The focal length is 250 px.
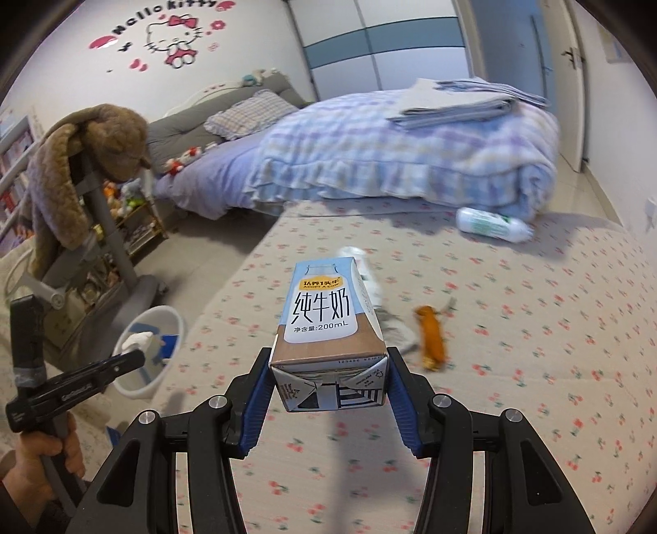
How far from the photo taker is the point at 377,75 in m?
1.722

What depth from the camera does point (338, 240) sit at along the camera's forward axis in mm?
395

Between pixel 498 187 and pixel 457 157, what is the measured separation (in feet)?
0.241

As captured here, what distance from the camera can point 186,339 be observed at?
1.055ft

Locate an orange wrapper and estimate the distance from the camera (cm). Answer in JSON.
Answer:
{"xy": [431, 339], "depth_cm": 21.9}

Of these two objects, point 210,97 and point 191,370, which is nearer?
point 191,370

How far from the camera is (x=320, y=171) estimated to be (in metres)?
0.445

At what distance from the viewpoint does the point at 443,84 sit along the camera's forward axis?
0.319 m

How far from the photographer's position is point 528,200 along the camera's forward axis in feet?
0.842

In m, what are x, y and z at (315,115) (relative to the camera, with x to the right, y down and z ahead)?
(-0.034, -0.393, 0.476)

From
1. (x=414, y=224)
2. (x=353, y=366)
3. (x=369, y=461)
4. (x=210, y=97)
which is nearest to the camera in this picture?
(x=353, y=366)

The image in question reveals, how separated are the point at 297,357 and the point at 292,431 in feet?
0.500

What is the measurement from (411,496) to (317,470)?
3.25 inches

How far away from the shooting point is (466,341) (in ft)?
0.746

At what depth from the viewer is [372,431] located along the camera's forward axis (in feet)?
0.632

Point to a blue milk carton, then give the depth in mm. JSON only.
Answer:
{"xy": [327, 312], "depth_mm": 117}

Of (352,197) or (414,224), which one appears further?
(352,197)

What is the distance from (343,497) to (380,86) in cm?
270.1

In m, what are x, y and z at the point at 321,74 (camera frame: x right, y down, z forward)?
(-0.096, -2.310, 2.011)
